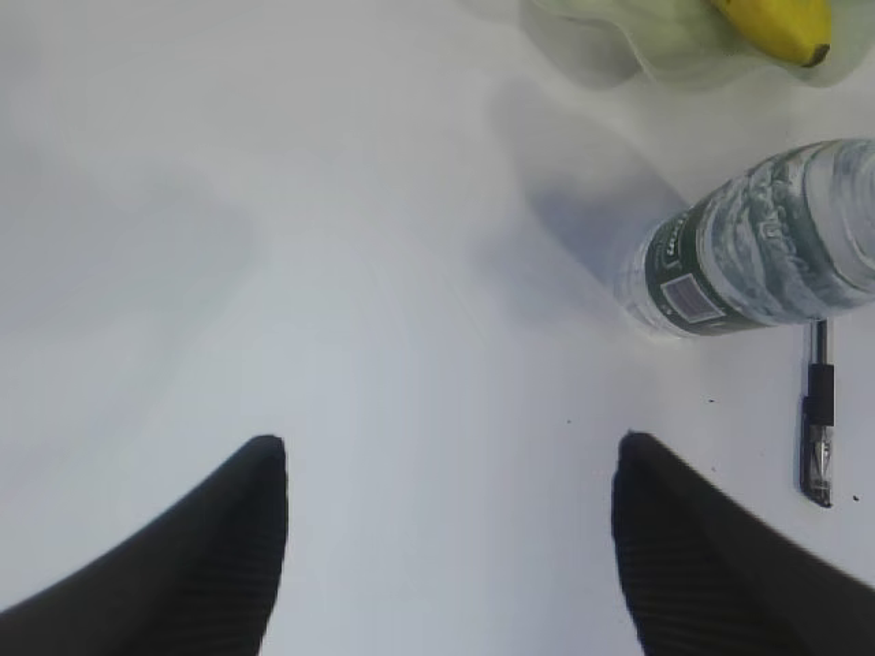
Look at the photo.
* **tool tip to the bottle:** 15.4 cm.
* **offset from gripper axis to the pale green scalloped plate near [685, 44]:** 12.6 cm to the right, 7.4 cm up.
* **side offset from the fingertips to the banana:** 15.8 cm to the right.
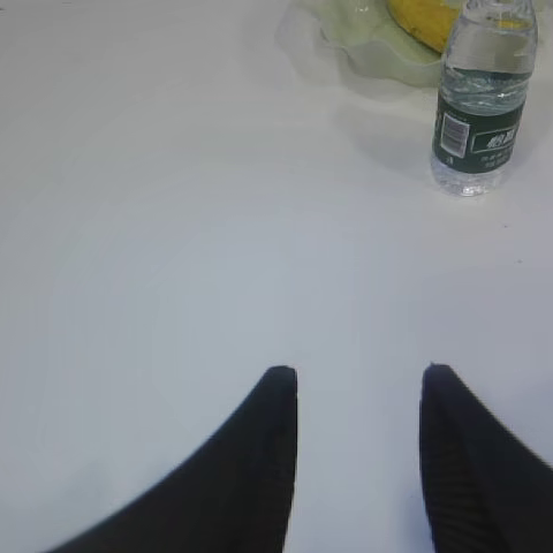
* **tool tip to the bottle near [492, 43]:** 28.6 cm.
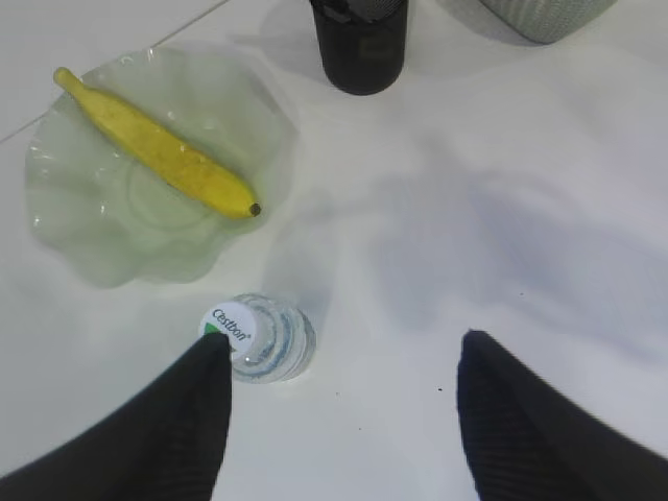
* **tool tip to the banana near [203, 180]:** 33.4 cm.
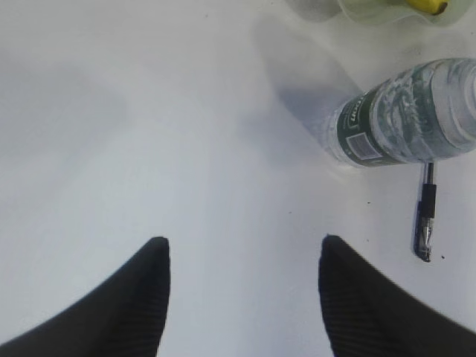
* **tool tip to the bottle:** 14.3 cm.
